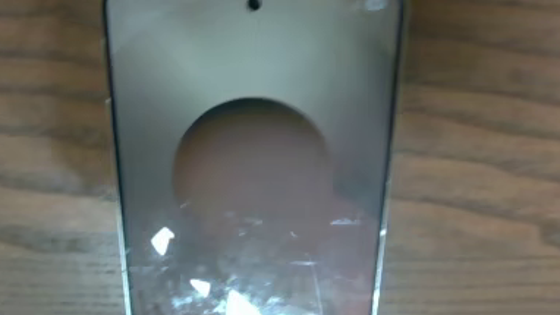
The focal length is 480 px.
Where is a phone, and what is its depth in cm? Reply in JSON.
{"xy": [254, 63], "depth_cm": 12.3}
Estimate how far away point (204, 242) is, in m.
0.140
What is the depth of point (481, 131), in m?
0.142
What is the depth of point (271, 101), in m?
0.126
